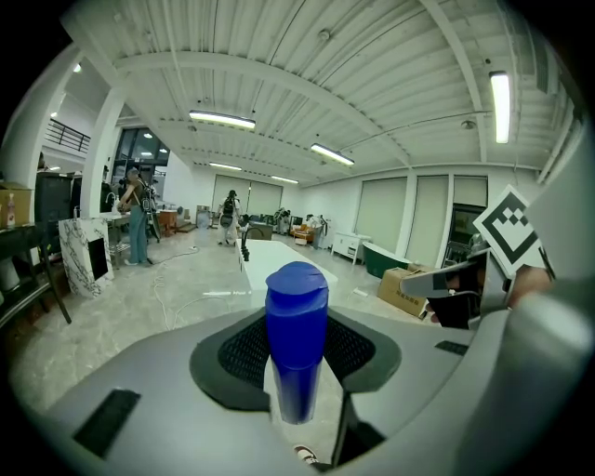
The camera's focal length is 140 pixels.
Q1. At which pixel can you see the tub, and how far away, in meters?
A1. column 383, row 261, 2.8m

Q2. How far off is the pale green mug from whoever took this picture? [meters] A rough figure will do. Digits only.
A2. Can't see any pale green mug.

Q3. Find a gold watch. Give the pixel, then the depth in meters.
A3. No gold watch in this image.

